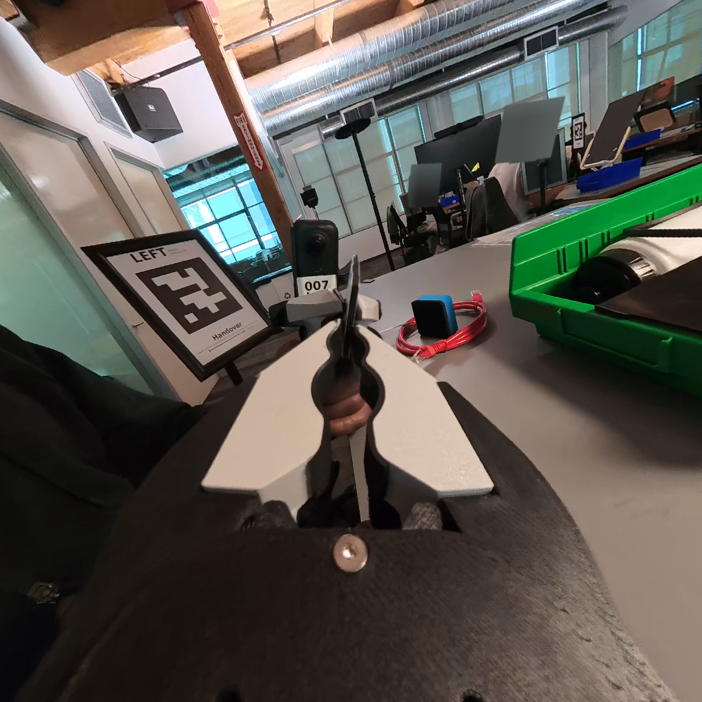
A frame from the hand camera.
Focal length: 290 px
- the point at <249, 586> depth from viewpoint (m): 0.05
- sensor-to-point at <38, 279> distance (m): 1.79
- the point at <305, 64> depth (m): 3.74
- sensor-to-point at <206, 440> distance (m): 0.07
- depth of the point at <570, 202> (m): 2.06
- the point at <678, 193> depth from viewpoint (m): 0.29
